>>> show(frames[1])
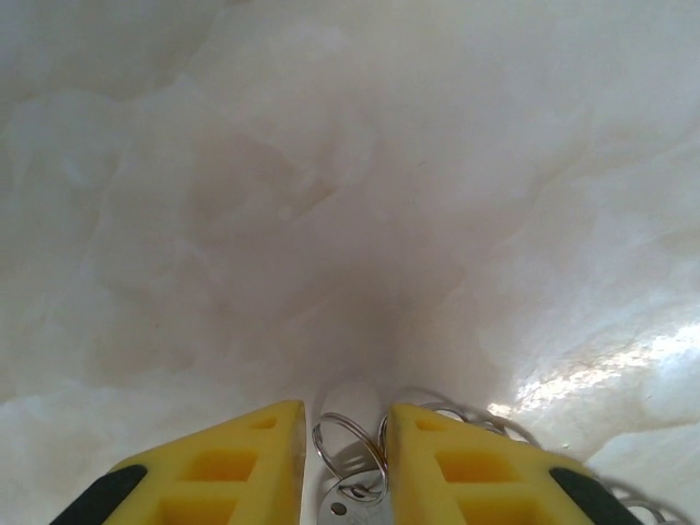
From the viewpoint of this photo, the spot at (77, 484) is 0.128 m away.
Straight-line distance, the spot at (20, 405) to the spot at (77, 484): 0.029 m.
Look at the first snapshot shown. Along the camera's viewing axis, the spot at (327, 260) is 0.099 m out.
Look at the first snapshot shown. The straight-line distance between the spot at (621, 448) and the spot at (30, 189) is 0.156 m.
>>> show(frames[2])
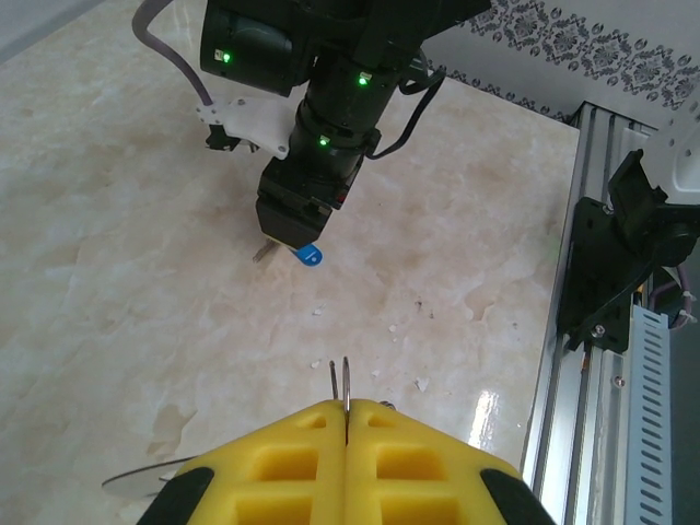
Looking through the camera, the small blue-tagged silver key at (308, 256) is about 0.436 m away.
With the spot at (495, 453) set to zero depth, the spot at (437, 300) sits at 0.071 m.
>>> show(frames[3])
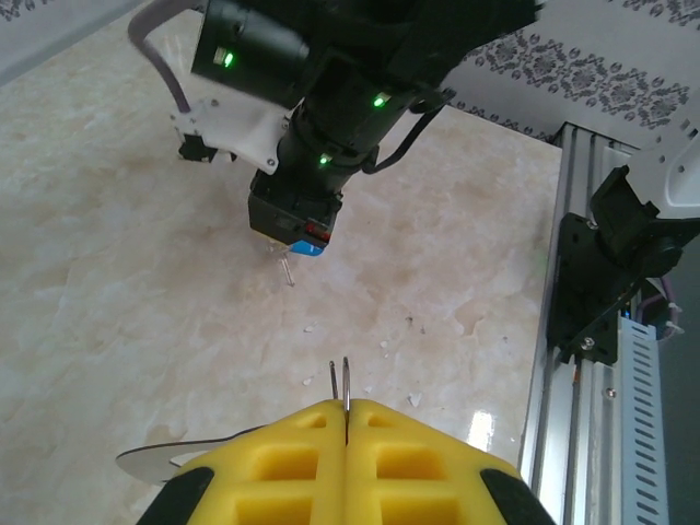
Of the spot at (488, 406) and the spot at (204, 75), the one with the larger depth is the spot at (488, 406).
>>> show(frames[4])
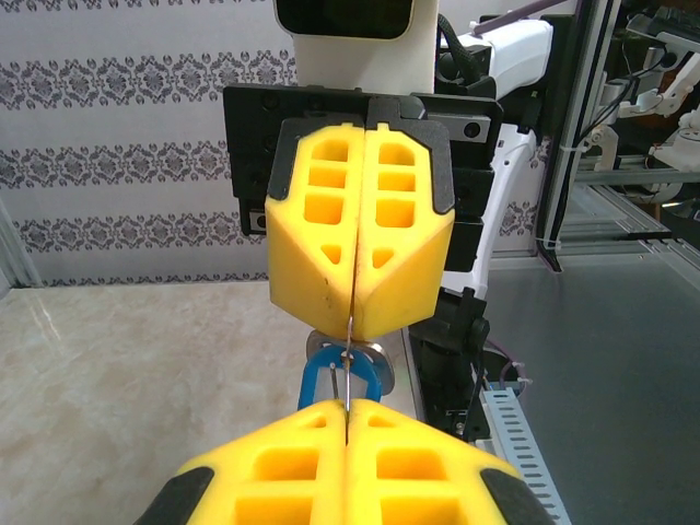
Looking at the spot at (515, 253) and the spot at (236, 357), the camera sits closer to the spot at (236, 357).
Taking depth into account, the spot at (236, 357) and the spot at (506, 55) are 0.501 m apart.
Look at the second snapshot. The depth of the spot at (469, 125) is 0.587 m.
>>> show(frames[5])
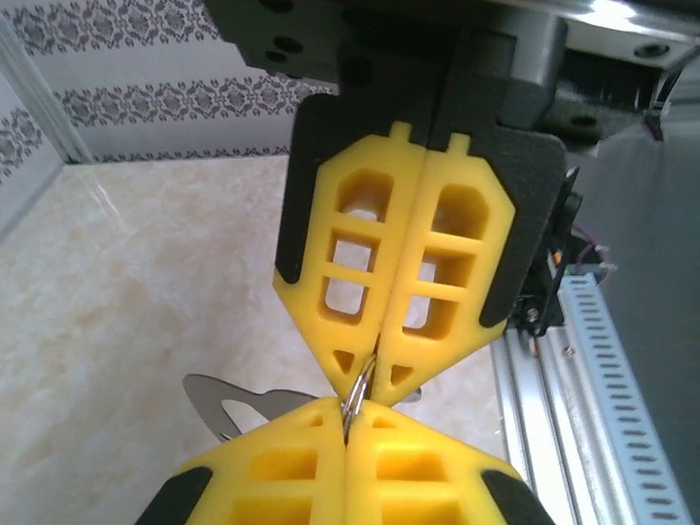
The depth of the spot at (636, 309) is 0.462 m.
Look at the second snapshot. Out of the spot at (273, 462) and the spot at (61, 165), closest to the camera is the spot at (273, 462).
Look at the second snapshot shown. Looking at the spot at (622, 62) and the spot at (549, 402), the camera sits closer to the spot at (549, 402).
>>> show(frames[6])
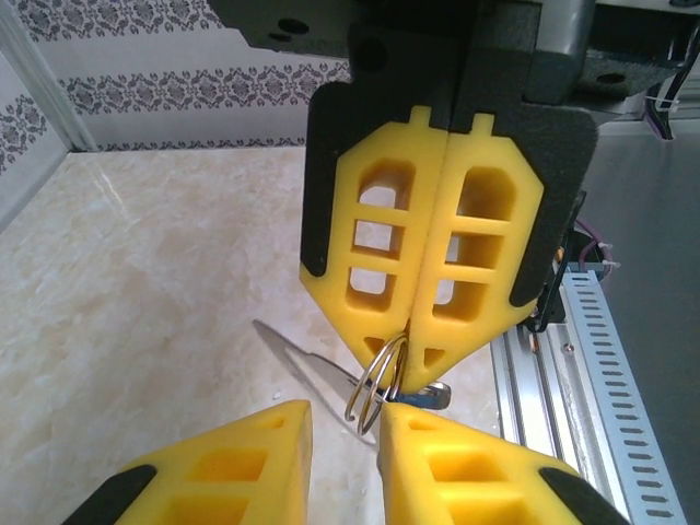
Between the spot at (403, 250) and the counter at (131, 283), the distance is 0.550 m.
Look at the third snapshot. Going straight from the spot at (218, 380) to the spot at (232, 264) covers 0.120 m.
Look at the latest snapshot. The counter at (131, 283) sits 0.558 m from the camera.
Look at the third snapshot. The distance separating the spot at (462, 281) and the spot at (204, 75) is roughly 0.340 m.
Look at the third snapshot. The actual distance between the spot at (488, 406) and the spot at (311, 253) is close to 0.214 m.
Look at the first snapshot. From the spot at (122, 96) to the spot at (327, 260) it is 0.060 m.
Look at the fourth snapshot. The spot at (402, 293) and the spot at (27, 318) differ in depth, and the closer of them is the spot at (402, 293).
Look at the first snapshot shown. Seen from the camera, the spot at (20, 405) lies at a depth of 0.125 m.
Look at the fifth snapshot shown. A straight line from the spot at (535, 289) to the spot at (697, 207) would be 0.277 m long.
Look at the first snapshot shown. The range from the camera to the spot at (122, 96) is 0.098 m.
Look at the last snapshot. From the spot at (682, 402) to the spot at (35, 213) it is 0.880 m.
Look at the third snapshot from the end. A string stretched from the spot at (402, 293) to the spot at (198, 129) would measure 0.697 m.
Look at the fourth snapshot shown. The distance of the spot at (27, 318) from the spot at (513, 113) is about 0.802 m.
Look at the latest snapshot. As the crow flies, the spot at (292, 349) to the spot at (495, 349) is 0.215 m.
